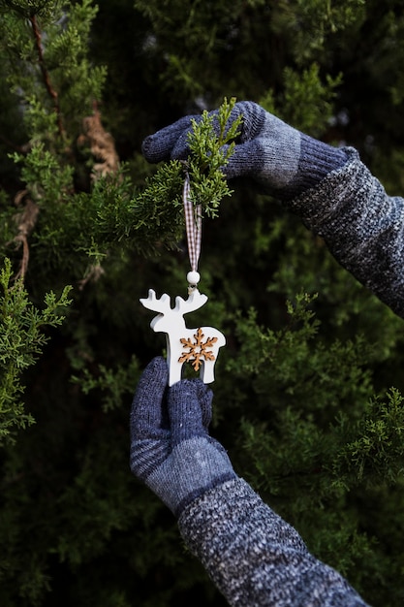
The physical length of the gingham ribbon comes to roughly 3.4 in.
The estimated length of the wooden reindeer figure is 3.9 in.
